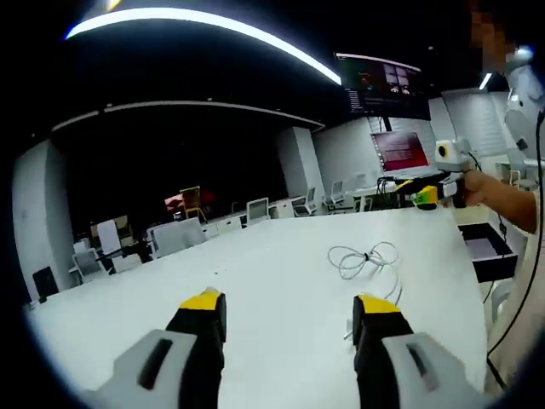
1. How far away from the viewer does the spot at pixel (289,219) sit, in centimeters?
Roughly 118.3 cm.
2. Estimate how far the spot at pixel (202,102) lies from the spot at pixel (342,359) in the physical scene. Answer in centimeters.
They're about 297.5 cm apart.
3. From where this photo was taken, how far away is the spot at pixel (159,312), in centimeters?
About 28.1 cm from the camera.
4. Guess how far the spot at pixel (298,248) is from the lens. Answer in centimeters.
Its depth is about 57.6 cm.
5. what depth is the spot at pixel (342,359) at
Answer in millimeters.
Its depth is about 141 mm.
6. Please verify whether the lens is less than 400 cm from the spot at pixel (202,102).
Yes
